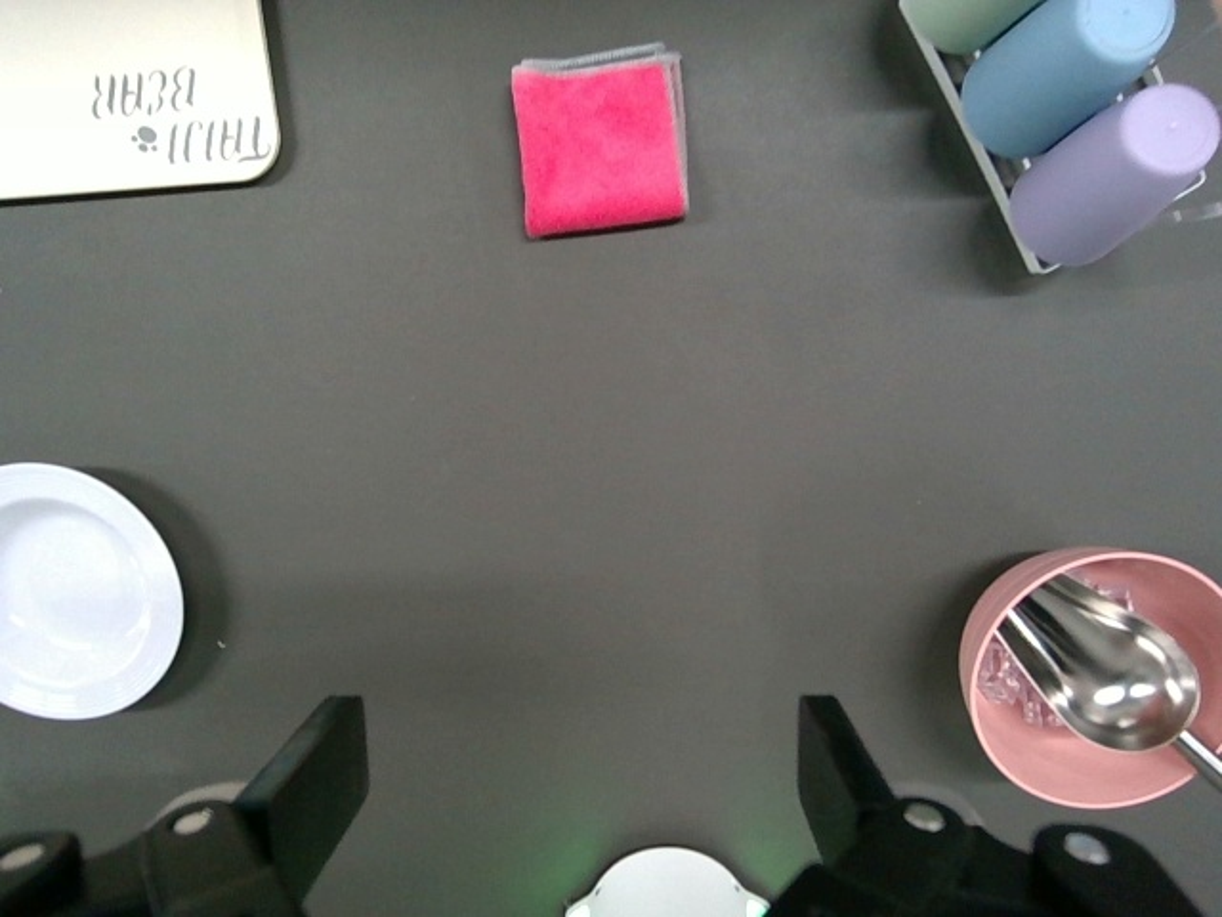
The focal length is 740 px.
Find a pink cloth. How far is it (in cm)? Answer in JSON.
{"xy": [600, 115], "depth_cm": 52.3}
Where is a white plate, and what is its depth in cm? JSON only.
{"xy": [90, 591], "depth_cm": 62.6}
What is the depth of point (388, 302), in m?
0.572
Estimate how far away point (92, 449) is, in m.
0.610
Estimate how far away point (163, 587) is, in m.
0.603
